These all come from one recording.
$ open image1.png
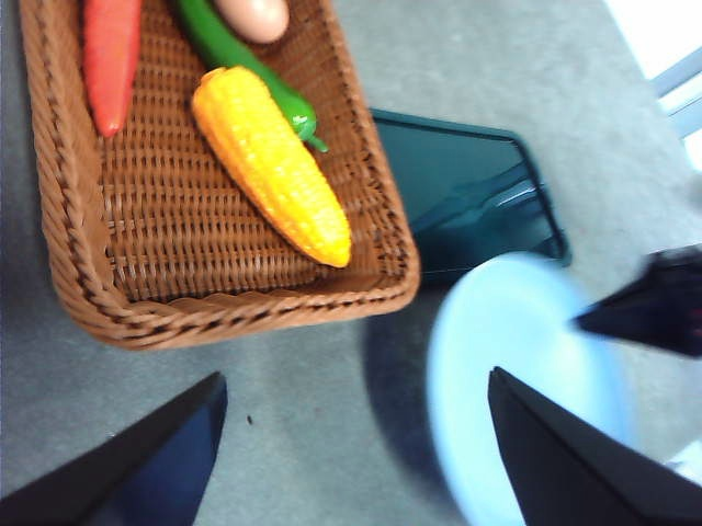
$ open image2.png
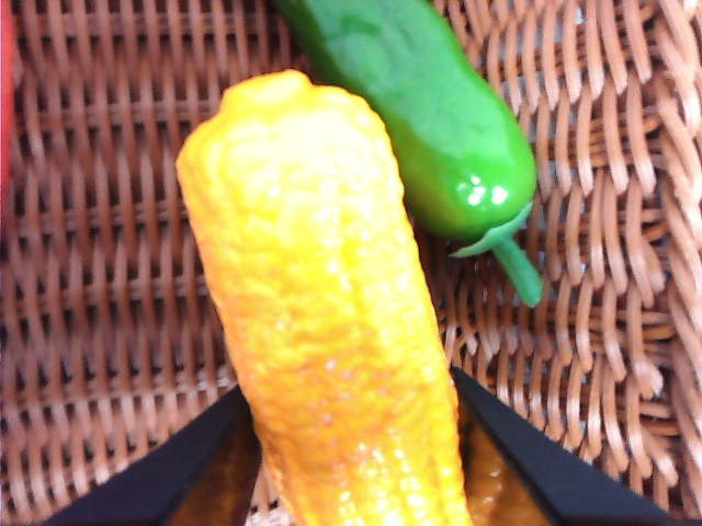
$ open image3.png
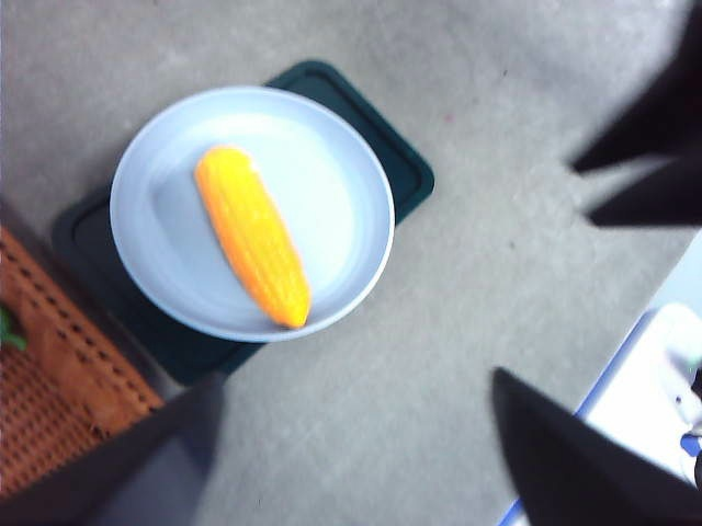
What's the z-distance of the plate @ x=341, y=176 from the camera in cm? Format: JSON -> {"value_cm": 41.4}
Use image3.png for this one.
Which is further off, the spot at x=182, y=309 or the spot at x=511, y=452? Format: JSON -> {"value": "spot at x=182, y=309"}
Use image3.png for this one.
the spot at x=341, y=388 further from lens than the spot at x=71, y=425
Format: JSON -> {"value": true}
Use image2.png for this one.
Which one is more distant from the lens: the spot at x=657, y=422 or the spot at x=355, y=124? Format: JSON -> {"value": "spot at x=657, y=422"}
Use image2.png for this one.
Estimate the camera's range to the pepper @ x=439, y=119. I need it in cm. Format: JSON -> {"value_cm": 11.0}
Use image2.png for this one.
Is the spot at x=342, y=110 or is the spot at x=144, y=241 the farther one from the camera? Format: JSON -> {"value": "spot at x=144, y=241"}
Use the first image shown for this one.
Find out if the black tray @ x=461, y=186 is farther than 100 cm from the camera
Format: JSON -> {"value": false}
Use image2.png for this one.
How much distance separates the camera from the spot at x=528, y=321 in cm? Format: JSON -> {"value_cm": 13.5}
